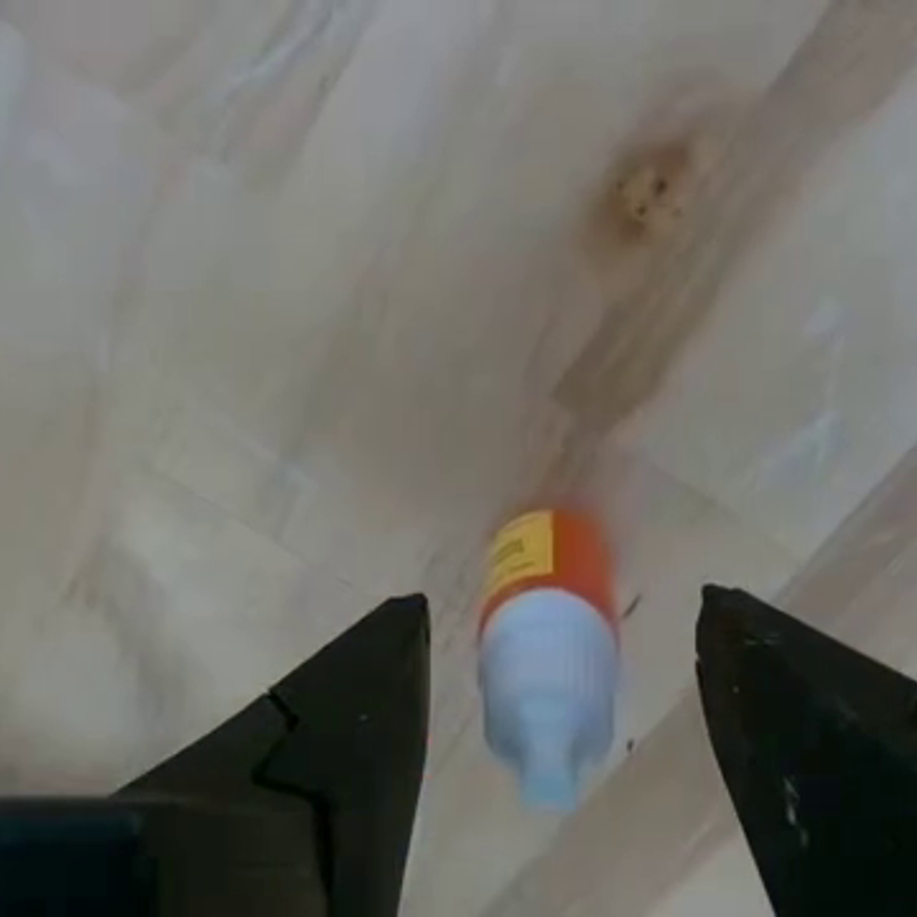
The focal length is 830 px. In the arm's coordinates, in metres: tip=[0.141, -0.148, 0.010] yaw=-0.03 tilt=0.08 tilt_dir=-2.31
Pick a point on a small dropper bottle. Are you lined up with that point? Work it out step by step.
Small dropper bottle: at (548, 648)
Going straight down, the gripper lands at: (556, 610)
Offset right in the picture ~ -0.001 m
Offset up in the picture ~ 0.001 m
Picture right, in the arm's axes = (cos(yaw), sin(yaw)) = (cos(-0.03), sin(-0.03)) = (1.000, -0.030)
Picture up, in the arm's axes = (-sin(yaw), cos(yaw)) = (0.030, 1.000)
Move = offset right * picture right + offset up * picture up = -0.001 * (1.000, -0.030) + 0.001 * (0.030, 1.000) = (-0.001, 0.001) m
New position = tip + move = (0.141, -0.148) + (-0.001, 0.001) = (0.140, -0.147) m
Distance to move = sqrt((-0.001)**2 + 0.001**2) = 0.001 m
Lined up (within 0.02 m)? 0.001 < 0.02, so yes
